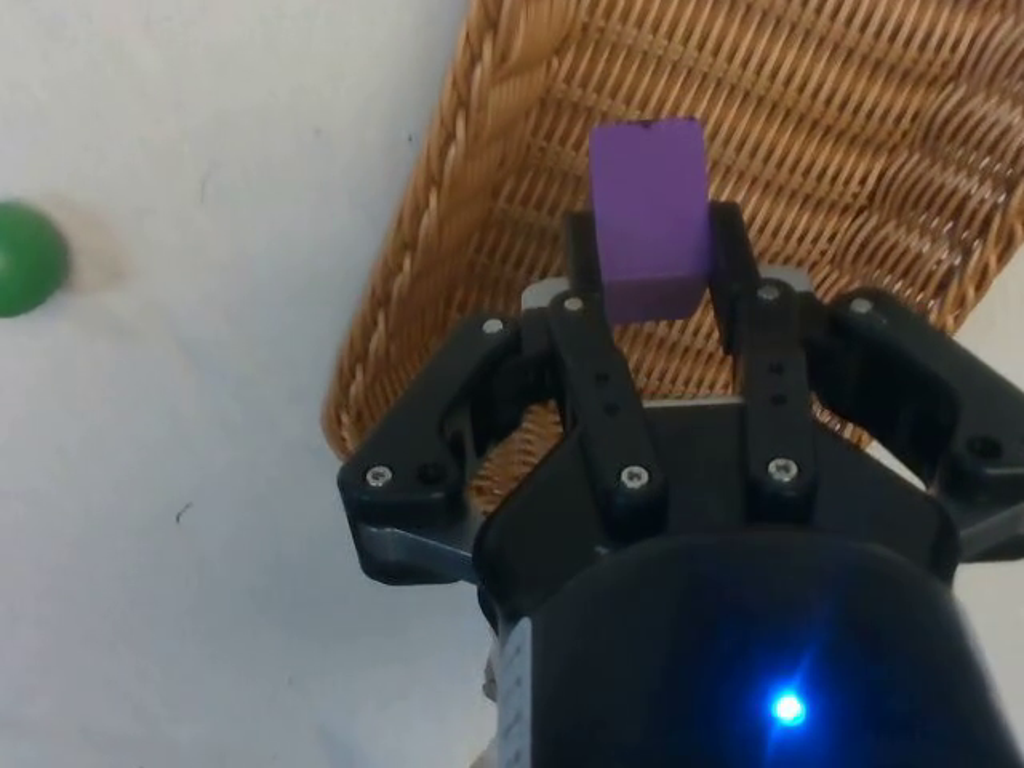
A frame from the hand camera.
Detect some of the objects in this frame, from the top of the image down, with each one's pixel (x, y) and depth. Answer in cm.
brown wicker basket: [858, 141], 35.5 cm
green ball: [34, 261], 36.6 cm

